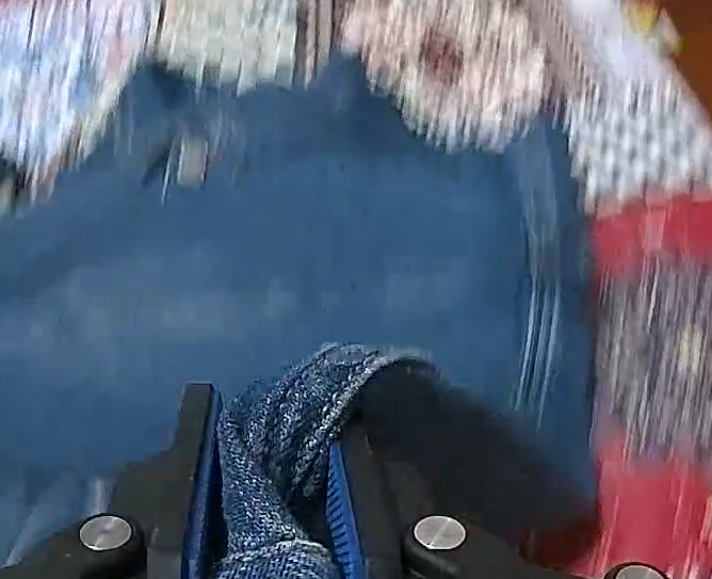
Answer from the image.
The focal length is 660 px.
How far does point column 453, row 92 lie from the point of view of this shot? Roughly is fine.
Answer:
473 mm
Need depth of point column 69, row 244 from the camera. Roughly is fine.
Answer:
379 mm
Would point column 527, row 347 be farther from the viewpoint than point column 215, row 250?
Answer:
No
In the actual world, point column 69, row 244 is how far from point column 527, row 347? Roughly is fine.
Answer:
278 mm
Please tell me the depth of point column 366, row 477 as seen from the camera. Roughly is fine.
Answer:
93 mm
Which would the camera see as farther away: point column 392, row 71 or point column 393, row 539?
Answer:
Point column 392, row 71
